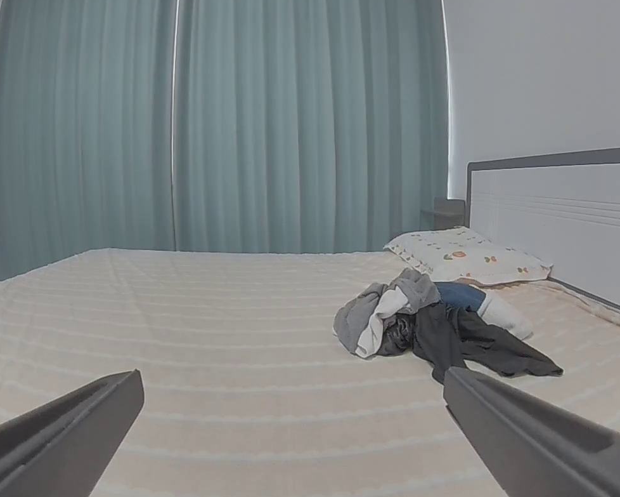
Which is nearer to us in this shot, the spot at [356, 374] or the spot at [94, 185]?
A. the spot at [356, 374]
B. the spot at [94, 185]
A. the spot at [356, 374]

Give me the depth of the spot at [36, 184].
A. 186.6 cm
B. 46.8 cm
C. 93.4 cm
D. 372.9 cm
A. 186.6 cm

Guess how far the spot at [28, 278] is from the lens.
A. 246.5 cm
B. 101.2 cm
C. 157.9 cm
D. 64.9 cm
B. 101.2 cm

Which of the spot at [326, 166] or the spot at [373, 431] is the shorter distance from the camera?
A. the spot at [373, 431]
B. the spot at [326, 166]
A. the spot at [373, 431]

